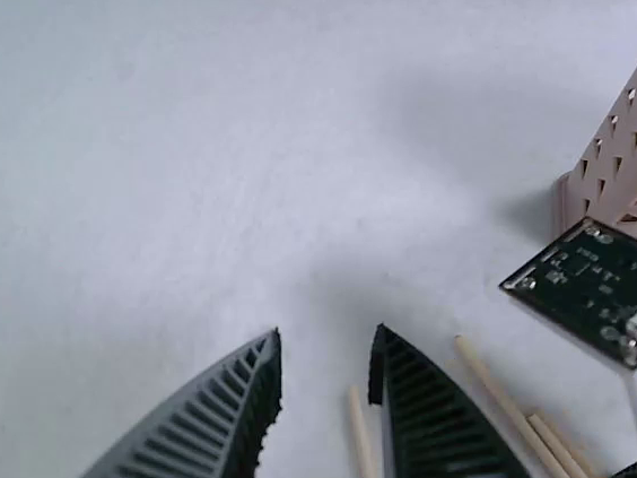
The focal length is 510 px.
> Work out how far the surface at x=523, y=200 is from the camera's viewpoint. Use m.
Depth: 0.296 m.
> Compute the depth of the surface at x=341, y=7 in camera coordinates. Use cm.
Estimated at 39.5 cm.
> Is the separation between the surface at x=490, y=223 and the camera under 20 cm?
no
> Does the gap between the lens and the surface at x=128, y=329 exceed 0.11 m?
yes
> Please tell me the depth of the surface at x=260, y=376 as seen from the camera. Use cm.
It's roughly 11.2 cm from the lens.
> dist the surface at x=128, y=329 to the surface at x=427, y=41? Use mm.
Straight line: 281 mm.
